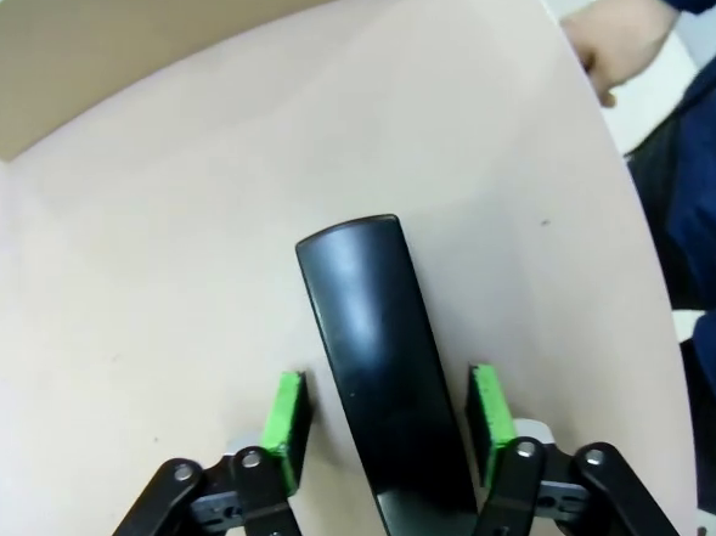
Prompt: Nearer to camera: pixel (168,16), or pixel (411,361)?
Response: pixel (411,361)

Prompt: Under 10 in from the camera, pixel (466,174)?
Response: yes

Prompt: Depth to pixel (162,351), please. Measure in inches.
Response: 6.4 in

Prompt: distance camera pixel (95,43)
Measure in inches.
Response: 5.7 in

